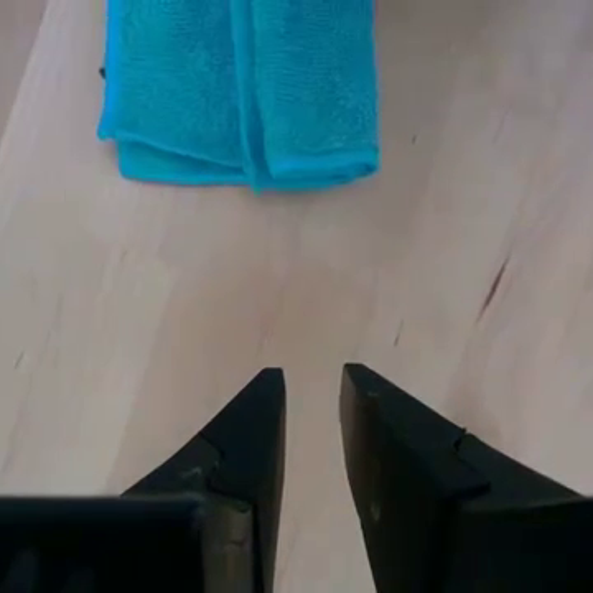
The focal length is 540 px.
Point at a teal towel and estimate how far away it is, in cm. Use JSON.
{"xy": [241, 99], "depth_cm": 24.3}
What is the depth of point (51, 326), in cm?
24.0
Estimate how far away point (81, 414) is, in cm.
24.3
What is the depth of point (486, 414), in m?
0.263
